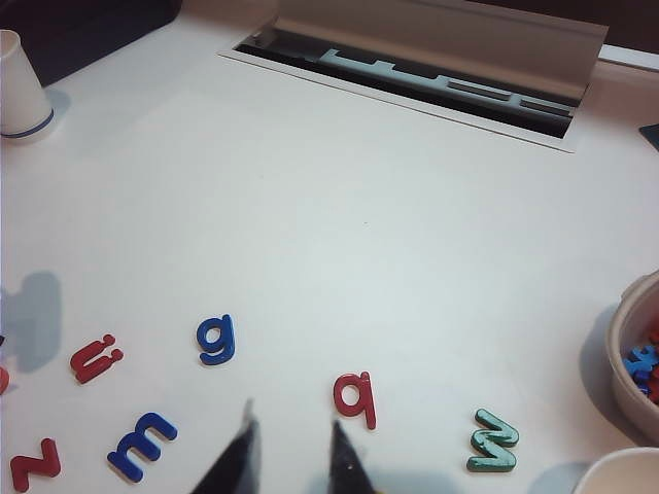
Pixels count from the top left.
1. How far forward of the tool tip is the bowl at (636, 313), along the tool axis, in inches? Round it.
6 inches
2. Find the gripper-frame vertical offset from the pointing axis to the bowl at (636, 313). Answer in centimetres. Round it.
Down by 8 centimetres
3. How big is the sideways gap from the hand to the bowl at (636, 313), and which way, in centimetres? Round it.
Right by 17 centimetres
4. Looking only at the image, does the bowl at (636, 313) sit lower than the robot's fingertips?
No
